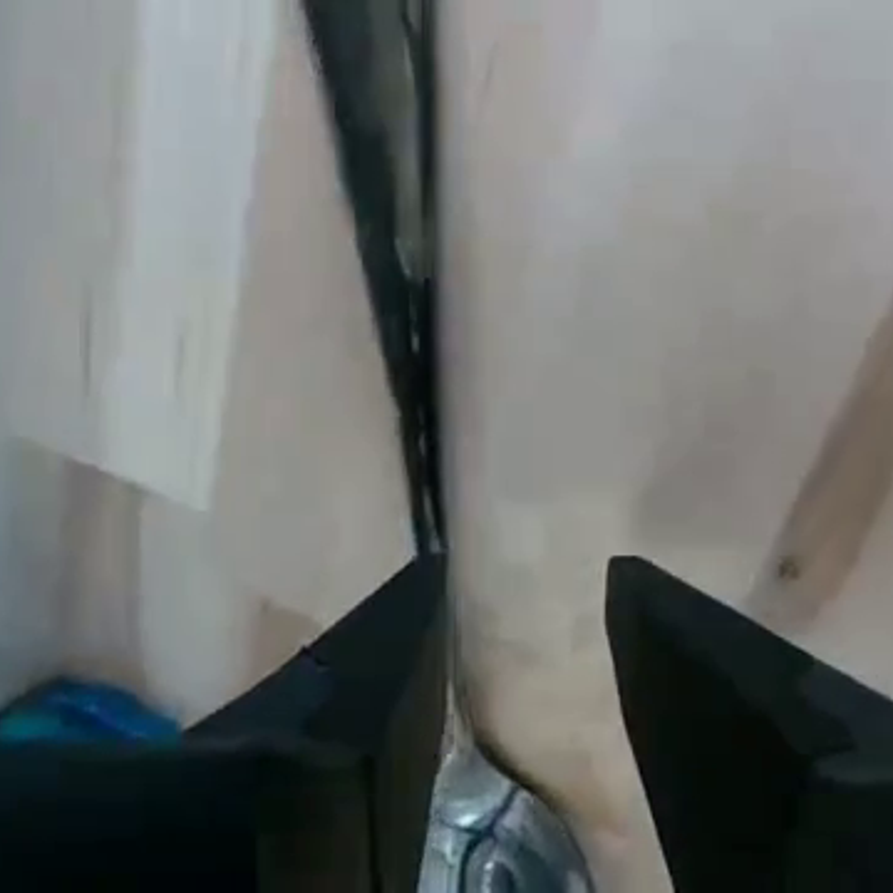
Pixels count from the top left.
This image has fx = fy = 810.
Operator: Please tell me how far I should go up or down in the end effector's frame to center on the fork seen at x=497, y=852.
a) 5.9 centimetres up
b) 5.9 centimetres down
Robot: b)
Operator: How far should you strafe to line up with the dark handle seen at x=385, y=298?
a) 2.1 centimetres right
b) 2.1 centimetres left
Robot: b)
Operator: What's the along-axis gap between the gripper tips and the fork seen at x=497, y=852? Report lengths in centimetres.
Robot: 1.3 centimetres
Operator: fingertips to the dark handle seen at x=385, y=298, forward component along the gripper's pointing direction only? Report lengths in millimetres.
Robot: 19 millimetres
